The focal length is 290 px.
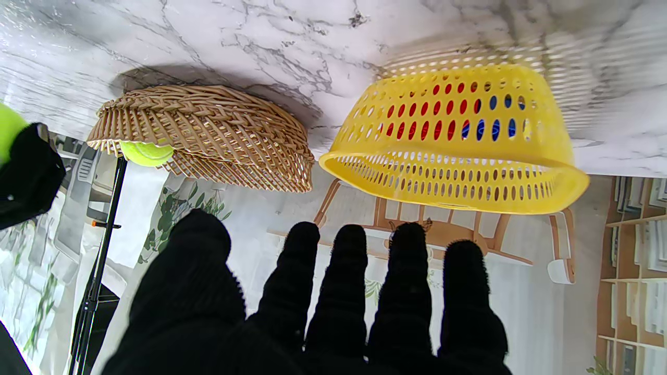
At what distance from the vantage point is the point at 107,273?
47.64 inches

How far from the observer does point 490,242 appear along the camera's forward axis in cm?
62.0

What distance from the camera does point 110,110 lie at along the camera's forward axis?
12.12 inches

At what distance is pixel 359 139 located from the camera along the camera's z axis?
17.7 cm

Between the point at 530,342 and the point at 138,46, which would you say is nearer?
the point at 138,46

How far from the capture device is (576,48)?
0.480 feet

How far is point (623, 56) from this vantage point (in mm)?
145

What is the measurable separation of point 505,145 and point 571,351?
2.107ft

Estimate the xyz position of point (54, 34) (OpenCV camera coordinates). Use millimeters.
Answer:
(-234, -141, 239)

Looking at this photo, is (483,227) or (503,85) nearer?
(503,85)

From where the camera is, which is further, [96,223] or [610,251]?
[96,223]

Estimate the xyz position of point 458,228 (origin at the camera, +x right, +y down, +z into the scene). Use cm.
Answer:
(29.4, 6.6, 63.7)

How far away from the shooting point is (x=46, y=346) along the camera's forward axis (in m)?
1.340

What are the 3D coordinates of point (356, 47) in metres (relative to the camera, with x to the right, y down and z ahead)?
(0.018, -0.097, 0.182)

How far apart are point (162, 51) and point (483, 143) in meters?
0.251

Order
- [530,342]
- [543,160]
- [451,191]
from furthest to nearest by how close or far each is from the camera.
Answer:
[530,342]
[451,191]
[543,160]

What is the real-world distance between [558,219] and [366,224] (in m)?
0.416

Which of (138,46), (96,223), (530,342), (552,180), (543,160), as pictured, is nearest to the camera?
(543,160)

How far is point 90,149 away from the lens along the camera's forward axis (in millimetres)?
1511

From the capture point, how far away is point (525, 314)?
566 millimetres

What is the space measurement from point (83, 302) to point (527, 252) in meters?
1.656

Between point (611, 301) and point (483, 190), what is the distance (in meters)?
0.553

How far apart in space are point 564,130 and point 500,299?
0.544 meters
